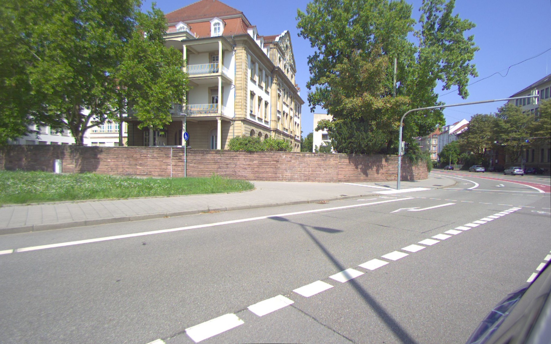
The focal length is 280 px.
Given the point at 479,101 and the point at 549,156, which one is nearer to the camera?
the point at 479,101

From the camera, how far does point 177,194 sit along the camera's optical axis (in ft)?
38.1

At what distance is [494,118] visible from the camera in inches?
3046

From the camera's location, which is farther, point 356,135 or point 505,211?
point 356,135

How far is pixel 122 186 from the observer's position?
1176cm

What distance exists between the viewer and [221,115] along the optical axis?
102 ft

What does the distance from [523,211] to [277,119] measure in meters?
38.9

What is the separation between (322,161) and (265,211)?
13.8 metres

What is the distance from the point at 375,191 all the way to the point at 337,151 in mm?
7960

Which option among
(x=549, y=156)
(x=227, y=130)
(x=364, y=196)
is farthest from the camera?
(x=549, y=156)

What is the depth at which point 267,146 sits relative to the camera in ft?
71.3

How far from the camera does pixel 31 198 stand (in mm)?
8869

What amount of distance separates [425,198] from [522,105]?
70.3 metres

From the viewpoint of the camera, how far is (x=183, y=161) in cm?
2139

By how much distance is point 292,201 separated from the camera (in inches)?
455

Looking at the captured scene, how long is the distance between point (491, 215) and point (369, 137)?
552 inches

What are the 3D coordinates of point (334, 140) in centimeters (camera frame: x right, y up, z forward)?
(501, 221, 2269)

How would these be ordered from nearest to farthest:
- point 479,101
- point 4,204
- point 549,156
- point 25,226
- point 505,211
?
point 25,226
point 4,204
point 505,211
point 479,101
point 549,156

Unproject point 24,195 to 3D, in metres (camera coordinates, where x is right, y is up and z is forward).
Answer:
(-7.85, -0.82, 9.04)

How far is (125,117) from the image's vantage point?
34.3m

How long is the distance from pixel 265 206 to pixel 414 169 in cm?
2324

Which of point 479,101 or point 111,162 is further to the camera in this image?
point 111,162

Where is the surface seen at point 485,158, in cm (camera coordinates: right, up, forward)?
(5941, 281, 7913)
